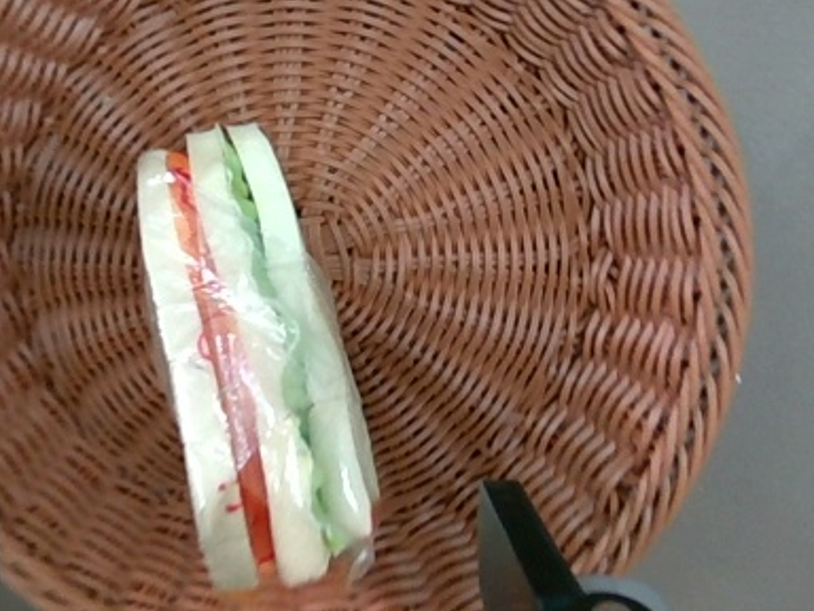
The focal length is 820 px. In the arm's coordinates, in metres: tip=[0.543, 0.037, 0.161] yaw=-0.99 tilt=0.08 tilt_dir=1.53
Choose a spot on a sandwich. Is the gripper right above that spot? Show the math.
Sandwich: pixel (255, 353)
Going straight down, the gripper lands at: (264, 352)
Offset right in the picture ≈ -0.003 m
Offset up in the picture ≈ -0.001 m
Picture right, in the arm's axes = (cos(yaw), sin(yaw)) = (cos(-0.99), sin(-0.99)) = (0.549, -0.836)
Picture up, in the arm's axes = (-sin(yaw), cos(yaw)) = (0.836, 0.549)
Move = offset right × picture right + offset up × picture up = -0.003 × (0.549, -0.836) + (-0.001) × (0.836, 0.549) = (-0.002, 0.002) m
Target = tip + move = (0.543, 0.037) + (-0.002, 0.002) = (0.541, 0.039) m
Distance to move = √((-0.002)² + 0.002²) = 0.003 m
Lined up (within 0.02 m)? 0.003 < 0.02, so yes
